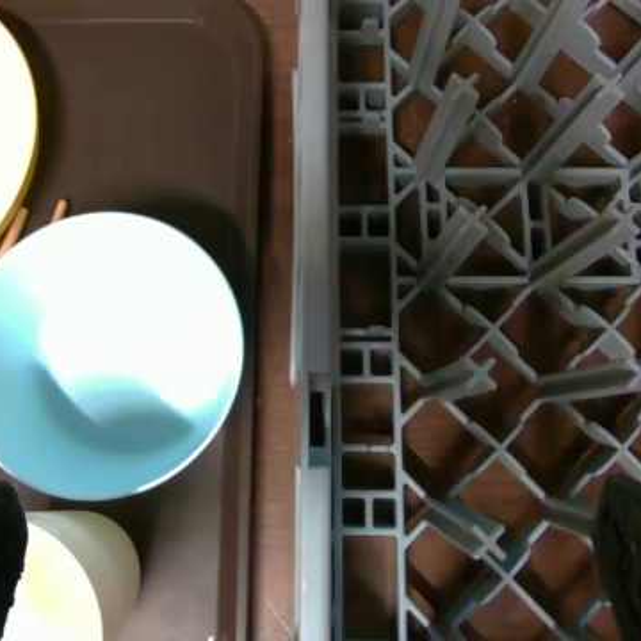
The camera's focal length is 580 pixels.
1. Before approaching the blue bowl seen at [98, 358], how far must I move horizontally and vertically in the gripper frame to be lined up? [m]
0.098 meters left, 0.064 meters down
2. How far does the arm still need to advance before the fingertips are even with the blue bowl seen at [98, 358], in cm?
17.5 centimeters
